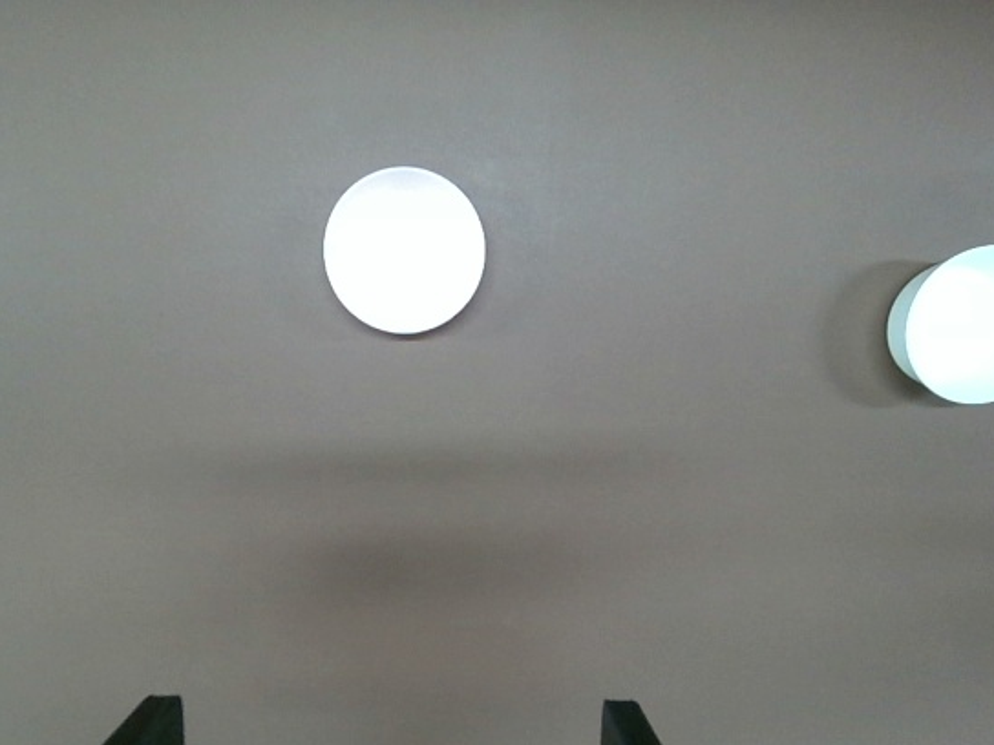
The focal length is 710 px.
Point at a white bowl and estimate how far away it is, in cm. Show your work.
Position in the image: (965, 324)
Opposite edges: (951, 258), (951, 402)
Span in pixels = 402 - 258 = 144 px
Real span ~ 11.4 cm
Depth = focal length * real span / span in pixels = 710 * 11.4 / 144 = 56.2 cm
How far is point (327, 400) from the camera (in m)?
0.591
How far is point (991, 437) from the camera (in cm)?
58.9
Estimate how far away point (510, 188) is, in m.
0.555
